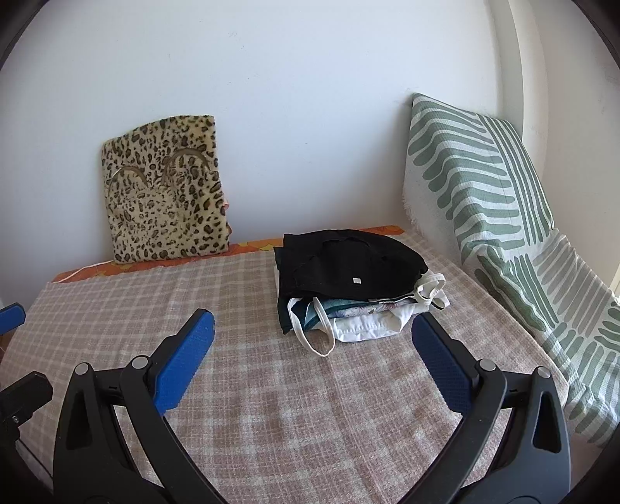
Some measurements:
The image puts the green striped pillow at <484, 209> at a depth of 0.501 metres.
The z-distance from the camera to the checked blanket at <271, 407> is 0.230 metres.
Judging by eye, the black garment at <349, 264> is 0.383 metres from the camera.
The distance between the lens and the leopard-print cushion at <167, 206> is 0.519 metres.
Point <179, 363> is at a depth of 0.072 metres.
Relative to the camera, point <369, 169> sits at a depth of 0.676 metres.
Point <227, 357> sits 0.295 metres from the camera.
